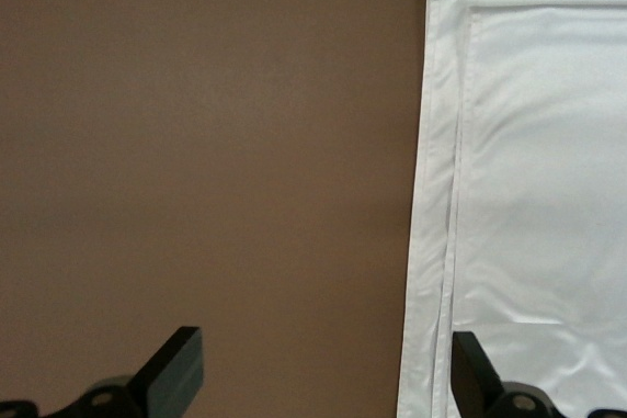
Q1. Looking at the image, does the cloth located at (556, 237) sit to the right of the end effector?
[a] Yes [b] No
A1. [a] Yes

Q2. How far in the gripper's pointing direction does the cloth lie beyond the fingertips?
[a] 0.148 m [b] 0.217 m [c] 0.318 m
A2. [c] 0.318 m

